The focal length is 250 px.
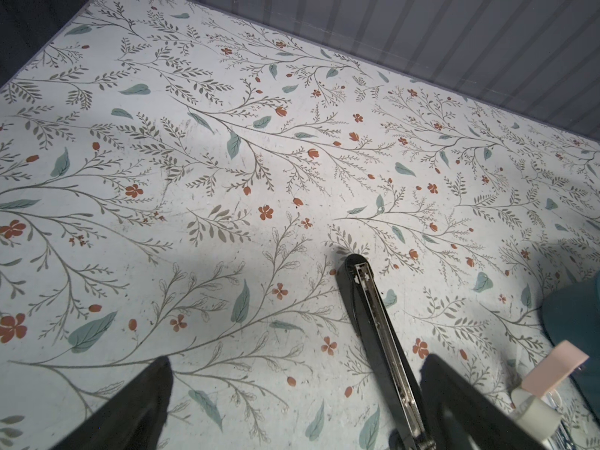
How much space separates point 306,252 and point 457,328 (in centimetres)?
17.4

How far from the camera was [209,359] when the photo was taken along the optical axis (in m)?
0.198

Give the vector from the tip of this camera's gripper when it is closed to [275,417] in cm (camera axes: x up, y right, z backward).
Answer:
(-8.6, -1.7, -9.8)

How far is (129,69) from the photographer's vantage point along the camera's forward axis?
306 millimetres

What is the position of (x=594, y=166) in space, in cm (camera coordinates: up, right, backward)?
(10.5, 56.3, -49.1)

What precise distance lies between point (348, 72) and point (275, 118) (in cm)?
18.1

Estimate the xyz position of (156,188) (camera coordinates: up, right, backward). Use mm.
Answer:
(34, -143, -249)

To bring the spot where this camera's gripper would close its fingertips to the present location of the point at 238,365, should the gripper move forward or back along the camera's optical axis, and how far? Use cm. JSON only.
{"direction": "forward", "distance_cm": 10.7}

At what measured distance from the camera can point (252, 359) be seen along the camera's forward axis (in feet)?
0.674

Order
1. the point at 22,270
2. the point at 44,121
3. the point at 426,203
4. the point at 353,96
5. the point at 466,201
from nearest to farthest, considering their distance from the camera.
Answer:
the point at 22,270, the point at 44,121, the point at 426,203, the point at 466,201, the point at 353,96

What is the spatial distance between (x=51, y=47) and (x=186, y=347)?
0.360 m

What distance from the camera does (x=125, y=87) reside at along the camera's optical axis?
0.294m

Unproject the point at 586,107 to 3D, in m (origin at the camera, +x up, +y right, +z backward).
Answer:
(0.228, 0.590, -0.530)

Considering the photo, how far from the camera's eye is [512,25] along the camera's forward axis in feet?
1.410

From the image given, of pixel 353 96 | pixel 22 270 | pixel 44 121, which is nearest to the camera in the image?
pixel 22 270

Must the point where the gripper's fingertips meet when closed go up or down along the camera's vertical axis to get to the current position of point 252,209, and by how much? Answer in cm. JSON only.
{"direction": "up", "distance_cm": 6.6}

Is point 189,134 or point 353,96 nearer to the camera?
point 189,134

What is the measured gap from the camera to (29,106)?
25.2 centimetres

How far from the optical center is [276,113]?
338 mm

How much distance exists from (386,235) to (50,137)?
1.184 feet

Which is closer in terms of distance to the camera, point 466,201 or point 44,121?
point 44,121

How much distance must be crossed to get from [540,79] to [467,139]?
0.783 ft

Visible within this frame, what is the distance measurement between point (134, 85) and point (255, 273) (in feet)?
0.852

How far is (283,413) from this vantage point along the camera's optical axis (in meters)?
0.195

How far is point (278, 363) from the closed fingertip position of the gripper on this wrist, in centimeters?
12.9

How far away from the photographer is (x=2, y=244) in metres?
0.196
